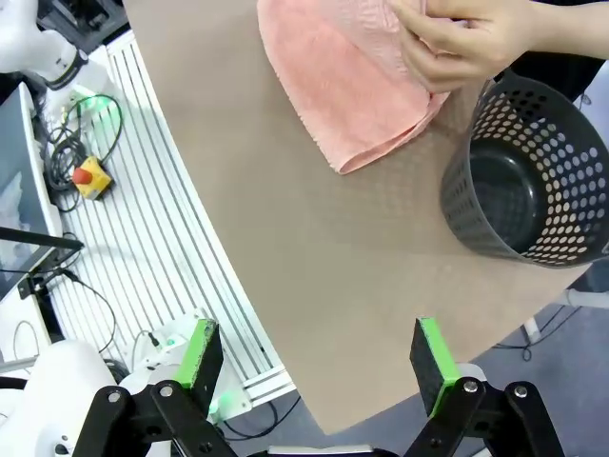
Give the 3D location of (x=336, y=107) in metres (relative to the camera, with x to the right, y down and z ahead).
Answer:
(0.053, -0.220, 0.567)

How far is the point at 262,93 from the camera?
1.921ft

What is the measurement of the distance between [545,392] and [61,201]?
2104 mm

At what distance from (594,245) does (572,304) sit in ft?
2.59

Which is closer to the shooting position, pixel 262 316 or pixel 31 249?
pixel 262 316

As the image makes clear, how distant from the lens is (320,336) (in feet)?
1.74

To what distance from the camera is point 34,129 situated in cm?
77.8

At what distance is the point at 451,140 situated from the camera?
546mm

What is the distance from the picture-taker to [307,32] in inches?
23.25

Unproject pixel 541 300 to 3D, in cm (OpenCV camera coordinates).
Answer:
(41.8, 11.7, 50.1)

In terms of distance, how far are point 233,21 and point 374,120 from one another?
0.37 meters

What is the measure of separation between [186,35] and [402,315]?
0.69 meters

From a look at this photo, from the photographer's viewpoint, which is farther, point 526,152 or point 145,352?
point 145,352

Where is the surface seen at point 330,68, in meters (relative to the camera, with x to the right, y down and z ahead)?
(0.045, -0.304, 0.579)

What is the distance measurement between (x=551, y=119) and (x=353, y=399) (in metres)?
0.53

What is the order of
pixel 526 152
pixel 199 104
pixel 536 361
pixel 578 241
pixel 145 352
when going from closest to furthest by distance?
pixel 578 241
pixel 526 152
pixel 199 104
pixel 145 352
pixel 536 361

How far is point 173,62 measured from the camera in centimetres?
61.3

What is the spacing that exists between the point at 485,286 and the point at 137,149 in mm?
802

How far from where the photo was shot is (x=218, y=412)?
643 mm

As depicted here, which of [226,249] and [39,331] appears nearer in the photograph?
[226,249]

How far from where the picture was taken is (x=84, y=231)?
29.37 inches

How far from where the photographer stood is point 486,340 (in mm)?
504

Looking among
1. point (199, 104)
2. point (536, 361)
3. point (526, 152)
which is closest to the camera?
point (526, 152)
